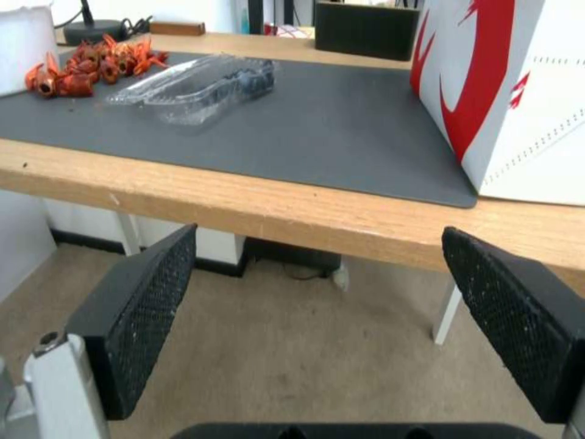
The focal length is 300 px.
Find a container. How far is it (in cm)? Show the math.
Pixel: (195, 88)
Opposite edges: (138, 110), (275, 69)
Span in pixels = sqrt((275 - 138)^2 + (110 - 69)^2) = 143 px
Real span ≈ 21.4 cm
Distance = focal length * real span / span in pixels = 300 * 21.4 / 143 = 44.9 cm
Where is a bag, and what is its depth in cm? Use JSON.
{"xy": [512, 91], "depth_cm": 24.3}
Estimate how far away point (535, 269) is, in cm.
8.6
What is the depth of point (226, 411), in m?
0.92
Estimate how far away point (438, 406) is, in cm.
94.7
